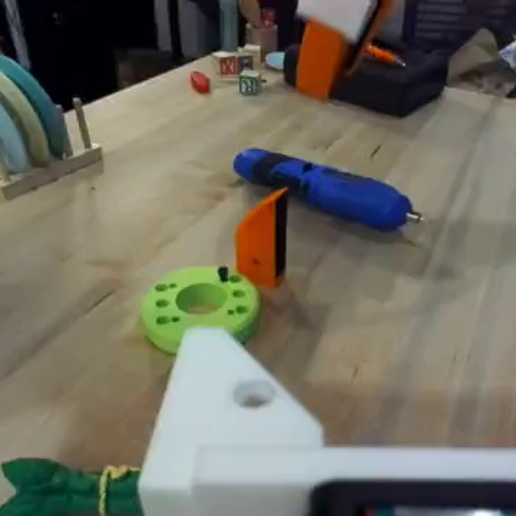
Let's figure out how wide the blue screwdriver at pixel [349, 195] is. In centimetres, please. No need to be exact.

4

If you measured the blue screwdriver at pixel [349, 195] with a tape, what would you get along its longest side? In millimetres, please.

215

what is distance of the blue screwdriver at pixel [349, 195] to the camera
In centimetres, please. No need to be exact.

52

